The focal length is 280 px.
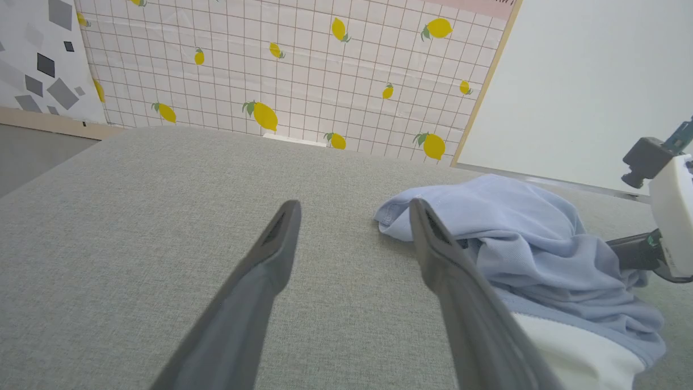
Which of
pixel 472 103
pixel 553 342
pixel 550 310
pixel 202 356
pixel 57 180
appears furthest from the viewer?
pixel 472 103

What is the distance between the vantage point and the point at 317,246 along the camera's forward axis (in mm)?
262

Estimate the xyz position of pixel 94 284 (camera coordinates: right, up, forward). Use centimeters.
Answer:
(-18.8, -6.7, 19.9)

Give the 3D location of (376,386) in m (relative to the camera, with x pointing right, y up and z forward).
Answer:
(0.019, -0.123, 0.178)

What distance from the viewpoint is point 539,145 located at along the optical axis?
1.163m

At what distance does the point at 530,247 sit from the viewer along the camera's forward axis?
0.230 m

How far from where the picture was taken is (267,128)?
97.0cm

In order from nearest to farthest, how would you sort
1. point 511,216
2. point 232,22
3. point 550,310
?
point 550,310 < point 511,216 < point 232,22

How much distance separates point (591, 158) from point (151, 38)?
1738mm

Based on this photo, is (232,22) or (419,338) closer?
(419,338)

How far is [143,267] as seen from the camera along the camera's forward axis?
0.216 m

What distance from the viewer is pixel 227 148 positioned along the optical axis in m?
0.401

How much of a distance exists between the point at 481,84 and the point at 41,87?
150.4 centimetres

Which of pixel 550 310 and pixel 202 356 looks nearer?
pixel 202 356

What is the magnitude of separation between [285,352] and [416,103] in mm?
869

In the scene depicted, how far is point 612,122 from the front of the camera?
1092mm

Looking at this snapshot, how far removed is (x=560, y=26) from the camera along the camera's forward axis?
2.988ft

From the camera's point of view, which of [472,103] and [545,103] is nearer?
[472,103]

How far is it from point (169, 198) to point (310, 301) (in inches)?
7.43

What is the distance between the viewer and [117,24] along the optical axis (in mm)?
789

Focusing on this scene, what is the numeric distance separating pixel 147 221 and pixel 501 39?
965 mm

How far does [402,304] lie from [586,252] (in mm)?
155

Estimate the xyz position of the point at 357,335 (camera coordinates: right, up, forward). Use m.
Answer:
(0.008, -0.101, 0.201)
